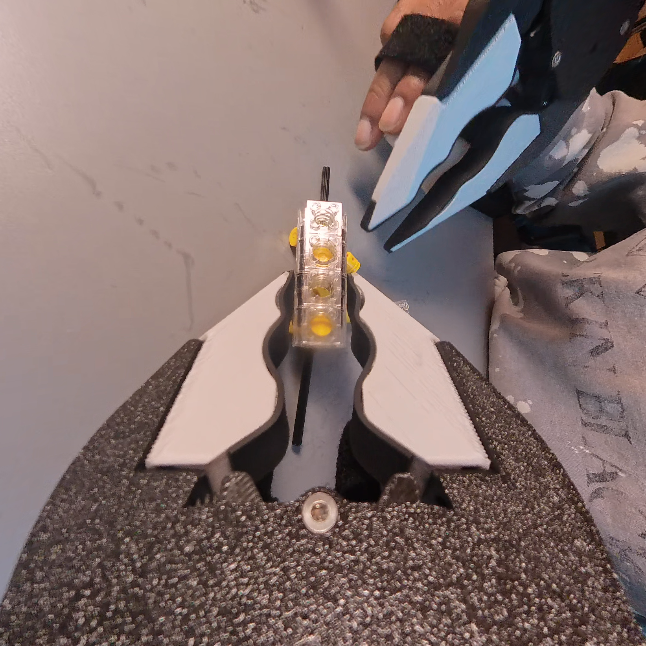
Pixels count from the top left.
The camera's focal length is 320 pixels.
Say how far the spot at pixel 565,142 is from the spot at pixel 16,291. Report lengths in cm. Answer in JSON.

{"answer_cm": 41.7}

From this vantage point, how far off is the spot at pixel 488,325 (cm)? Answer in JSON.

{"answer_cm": 32.2}

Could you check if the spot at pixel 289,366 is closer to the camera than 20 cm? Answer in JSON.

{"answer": true}

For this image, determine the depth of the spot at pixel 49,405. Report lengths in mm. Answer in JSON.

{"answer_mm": 95}

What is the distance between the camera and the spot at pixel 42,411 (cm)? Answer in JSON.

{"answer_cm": 9.4}

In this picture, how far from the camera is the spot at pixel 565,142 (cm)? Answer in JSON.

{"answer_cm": 29.7}

